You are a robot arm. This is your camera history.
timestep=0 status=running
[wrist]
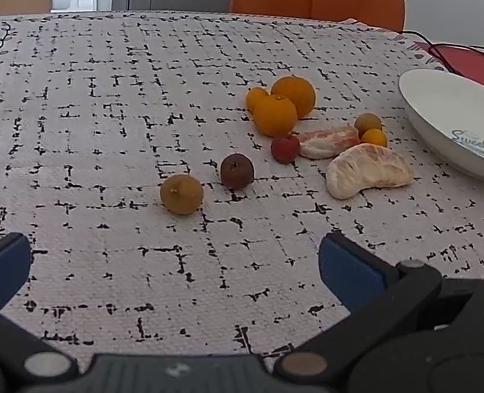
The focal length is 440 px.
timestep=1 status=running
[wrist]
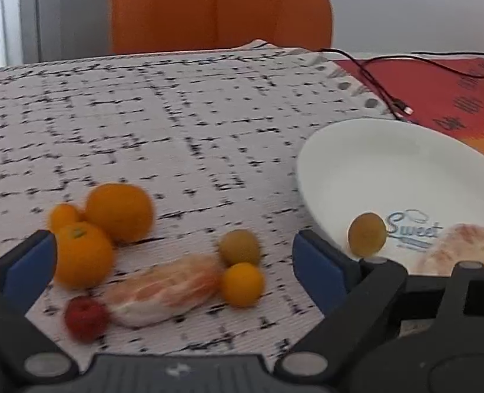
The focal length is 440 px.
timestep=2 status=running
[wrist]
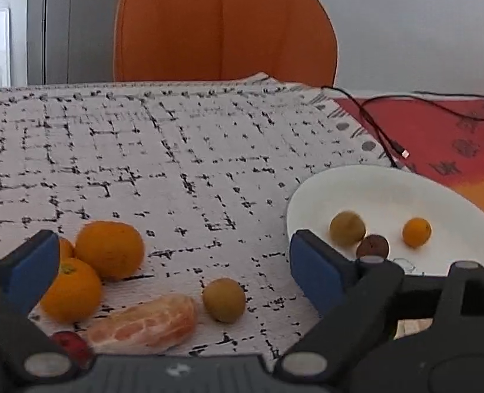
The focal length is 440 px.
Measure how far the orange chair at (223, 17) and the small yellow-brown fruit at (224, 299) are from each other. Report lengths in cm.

Best guess: 67.6 cm.

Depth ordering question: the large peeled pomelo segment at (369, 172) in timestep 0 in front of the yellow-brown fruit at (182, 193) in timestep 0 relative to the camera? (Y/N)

N

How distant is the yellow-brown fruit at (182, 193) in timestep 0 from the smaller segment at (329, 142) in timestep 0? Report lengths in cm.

About 14.4 cm apart.

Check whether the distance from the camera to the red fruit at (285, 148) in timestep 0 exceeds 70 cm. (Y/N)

N

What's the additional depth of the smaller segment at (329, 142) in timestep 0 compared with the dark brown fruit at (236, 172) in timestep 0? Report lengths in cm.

Just about 5.0 cm.

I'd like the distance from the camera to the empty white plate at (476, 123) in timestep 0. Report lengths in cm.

47.1 cm or so.

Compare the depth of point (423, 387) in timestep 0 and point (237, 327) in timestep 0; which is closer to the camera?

Point (423, 387) in timestep 0 is closer.

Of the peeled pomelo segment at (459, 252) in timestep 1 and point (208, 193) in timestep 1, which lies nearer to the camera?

The nearer one is the peeled pomelo segment at (459, 252) in timestep 1.

